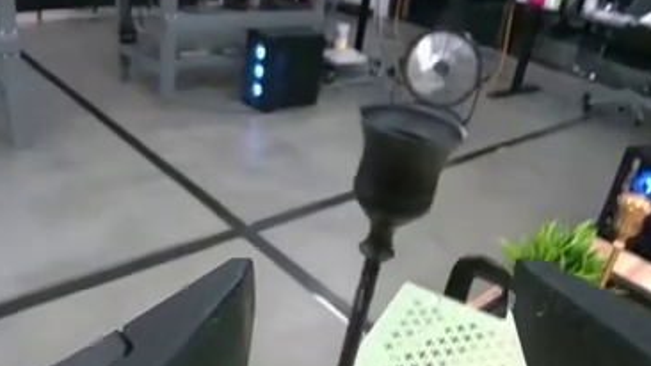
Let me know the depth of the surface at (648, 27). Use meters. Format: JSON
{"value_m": 3.945}
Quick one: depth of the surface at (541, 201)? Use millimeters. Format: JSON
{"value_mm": 3165}
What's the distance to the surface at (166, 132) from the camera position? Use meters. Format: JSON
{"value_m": 3.285}
